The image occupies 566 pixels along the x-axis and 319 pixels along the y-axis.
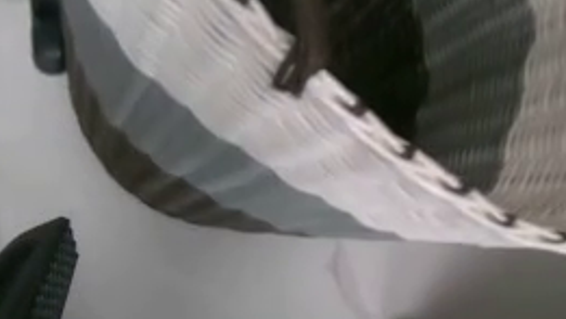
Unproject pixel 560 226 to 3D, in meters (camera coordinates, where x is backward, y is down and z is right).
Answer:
(-0.425, 0.041, 0.169)

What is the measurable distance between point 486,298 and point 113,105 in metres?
0.53

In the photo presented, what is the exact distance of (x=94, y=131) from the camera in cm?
68.6

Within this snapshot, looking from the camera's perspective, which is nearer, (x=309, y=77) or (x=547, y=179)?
(x=309, y=77)

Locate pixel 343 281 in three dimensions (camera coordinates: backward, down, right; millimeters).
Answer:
(-807, 142, 71)

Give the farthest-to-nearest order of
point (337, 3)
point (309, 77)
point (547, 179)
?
point (337, 3) > point (547, 179) > point (309, 77)

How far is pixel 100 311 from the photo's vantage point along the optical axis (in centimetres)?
72.2

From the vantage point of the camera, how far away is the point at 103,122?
25.23 inches

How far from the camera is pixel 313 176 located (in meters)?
0.44

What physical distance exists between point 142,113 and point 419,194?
236 millimetres

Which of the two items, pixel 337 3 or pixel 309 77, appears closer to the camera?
pixel 309 77

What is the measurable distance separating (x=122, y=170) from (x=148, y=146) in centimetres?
13.2

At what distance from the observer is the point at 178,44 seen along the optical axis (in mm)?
399

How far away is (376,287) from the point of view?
0.82 meters

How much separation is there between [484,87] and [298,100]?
29.6cm

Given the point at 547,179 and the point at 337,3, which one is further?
the point at 337,3

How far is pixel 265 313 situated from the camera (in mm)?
771

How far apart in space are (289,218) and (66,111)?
320 millimetres

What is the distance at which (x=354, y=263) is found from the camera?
816 mm

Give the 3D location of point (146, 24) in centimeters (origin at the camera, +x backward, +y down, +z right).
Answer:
(-40.7, -7.4, -7.6)

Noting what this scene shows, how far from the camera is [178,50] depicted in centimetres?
40.4

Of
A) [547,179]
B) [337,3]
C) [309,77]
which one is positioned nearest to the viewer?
[309,77]
